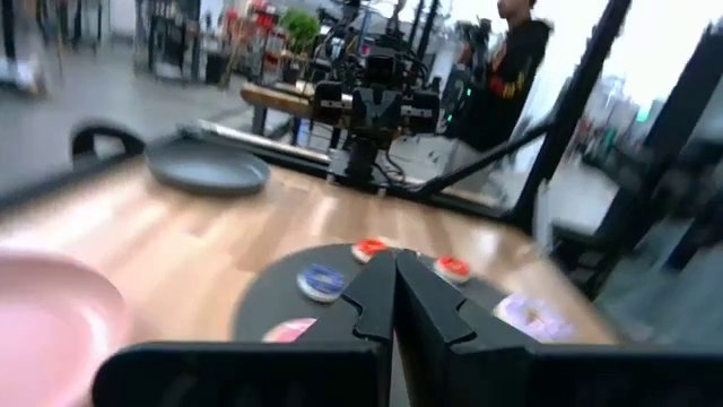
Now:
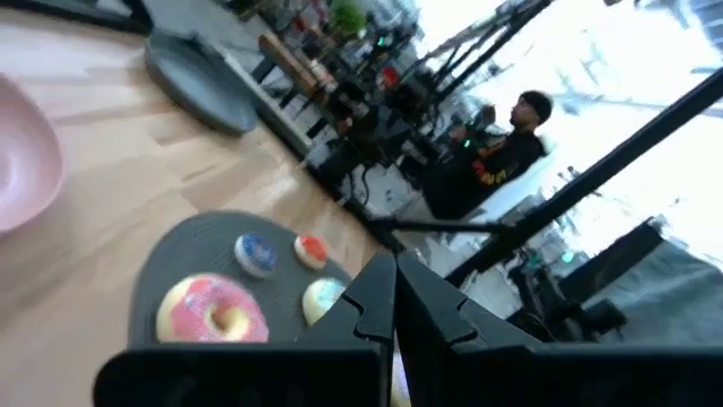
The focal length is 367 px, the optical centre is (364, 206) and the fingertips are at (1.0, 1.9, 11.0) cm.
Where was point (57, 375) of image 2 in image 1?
out of view
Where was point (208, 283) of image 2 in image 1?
[285, 330]
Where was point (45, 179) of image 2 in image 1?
[115, 318]
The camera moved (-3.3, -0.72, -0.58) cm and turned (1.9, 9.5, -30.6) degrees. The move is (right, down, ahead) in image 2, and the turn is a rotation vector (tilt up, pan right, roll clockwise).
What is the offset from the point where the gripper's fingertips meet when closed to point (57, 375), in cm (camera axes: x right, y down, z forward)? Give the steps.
Match in image 1: out of view, so can't triangulate
Estimated depth ≈ 19.4 cm
Right of the camera ≈ -16.4 cm
Down from the camera ≈ 9.0 cm
From the fingertips = (right, down, depth) − fingertips = (-16.4, 9.0, 19.4) − (1.0, 1.9, 11.0) = (-17.4, 7.1, 8.4) cm
Between the fingers? no
